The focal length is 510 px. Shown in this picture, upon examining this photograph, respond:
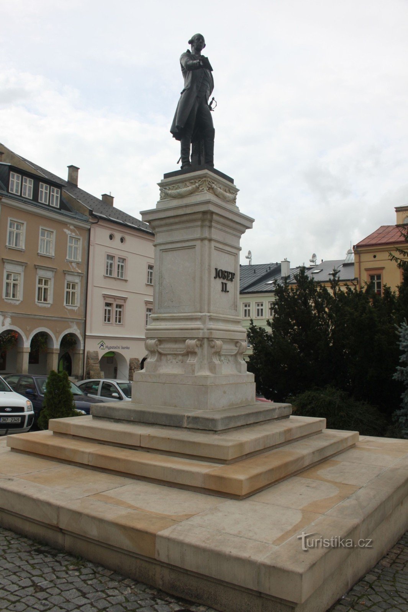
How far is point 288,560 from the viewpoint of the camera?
126 inches

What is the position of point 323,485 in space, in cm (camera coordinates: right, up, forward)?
(118, -177, 502)

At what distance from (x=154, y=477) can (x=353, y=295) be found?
752cm

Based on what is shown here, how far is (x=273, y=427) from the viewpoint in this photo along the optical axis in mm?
6395

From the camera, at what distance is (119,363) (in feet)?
115

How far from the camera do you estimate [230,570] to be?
329cm

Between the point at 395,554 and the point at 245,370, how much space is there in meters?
3.29

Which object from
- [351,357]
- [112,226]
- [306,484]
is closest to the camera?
[306,484]

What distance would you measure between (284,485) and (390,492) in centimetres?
98

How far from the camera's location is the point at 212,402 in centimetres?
641

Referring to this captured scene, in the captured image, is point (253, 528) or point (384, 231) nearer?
point (253, 528)

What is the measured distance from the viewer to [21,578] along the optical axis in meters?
3.73

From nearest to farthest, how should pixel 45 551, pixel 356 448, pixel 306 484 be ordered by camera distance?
1. pixel 45 551
2. pixel 306 484
3. pixel 356 448

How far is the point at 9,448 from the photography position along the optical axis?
6.78 m

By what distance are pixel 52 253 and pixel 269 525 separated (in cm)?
2852

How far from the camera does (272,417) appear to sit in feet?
22.6

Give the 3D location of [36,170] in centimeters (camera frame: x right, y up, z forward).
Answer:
(-1053, 850, 3203)

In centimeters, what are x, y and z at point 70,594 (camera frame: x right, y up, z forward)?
(-91, -198, 349)

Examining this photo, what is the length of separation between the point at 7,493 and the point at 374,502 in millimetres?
3322

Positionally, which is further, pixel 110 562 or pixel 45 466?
pixel 45 466

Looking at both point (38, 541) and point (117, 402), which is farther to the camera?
point (117, 402)

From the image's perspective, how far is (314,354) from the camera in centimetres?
1100

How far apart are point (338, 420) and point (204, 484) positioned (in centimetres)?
491
